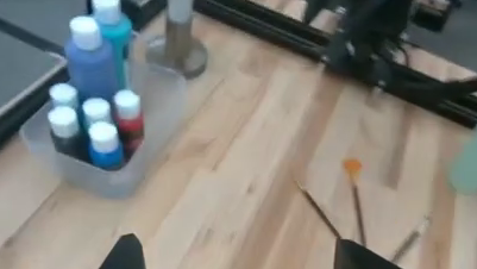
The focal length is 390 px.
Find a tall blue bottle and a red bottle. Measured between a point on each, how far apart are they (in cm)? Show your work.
Tall blue bottle: pixel (86, 49), depth ≈ 39.6 cm
Red bottle: pixel (129, 114), depth ≈ 43.0 cm
Offset across the image ≈ 7.0 cm
Depth offset = 43.0 − 39.6 = 3.4 cm
Distance = √(offset across the image² + depth offset²) = √(7.0² + 3.4²) = 7.8 cm
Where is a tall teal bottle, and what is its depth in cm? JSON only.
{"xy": [115, 25], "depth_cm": 42.9}
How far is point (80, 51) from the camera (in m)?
0.395
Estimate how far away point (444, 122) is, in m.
0.675
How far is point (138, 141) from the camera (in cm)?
45.5
